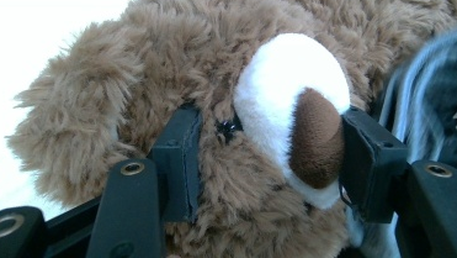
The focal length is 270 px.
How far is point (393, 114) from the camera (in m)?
0.155
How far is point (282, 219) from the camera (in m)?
0.110
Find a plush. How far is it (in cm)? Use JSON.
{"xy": [271, 42], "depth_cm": 11.4}
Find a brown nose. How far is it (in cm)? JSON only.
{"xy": [317, 136], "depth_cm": 9.8}
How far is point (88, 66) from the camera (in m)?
0.108
